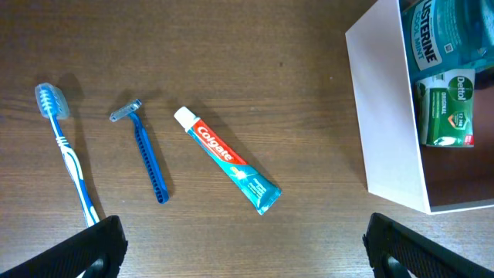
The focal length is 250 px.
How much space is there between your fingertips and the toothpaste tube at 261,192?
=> 0.182 m
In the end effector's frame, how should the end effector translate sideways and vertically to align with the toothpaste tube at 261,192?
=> 0.015 m to the right, then 0.101 m down
